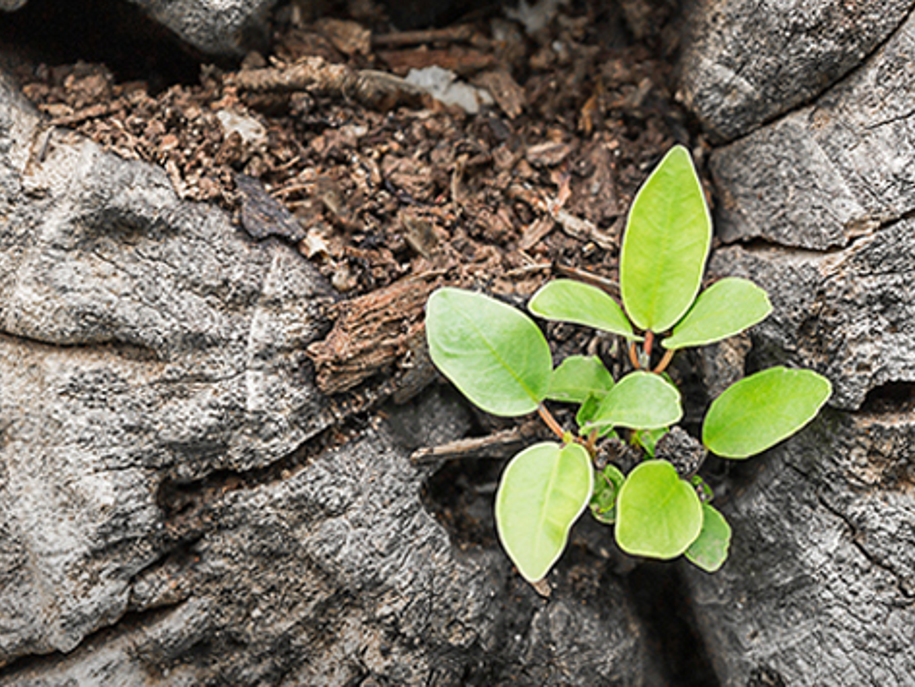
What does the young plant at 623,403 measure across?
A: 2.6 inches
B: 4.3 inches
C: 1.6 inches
C
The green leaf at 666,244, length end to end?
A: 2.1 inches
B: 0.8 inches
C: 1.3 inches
B
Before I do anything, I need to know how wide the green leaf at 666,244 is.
0.4 inches.
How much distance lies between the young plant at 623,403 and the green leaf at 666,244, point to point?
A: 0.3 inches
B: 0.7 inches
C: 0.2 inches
B
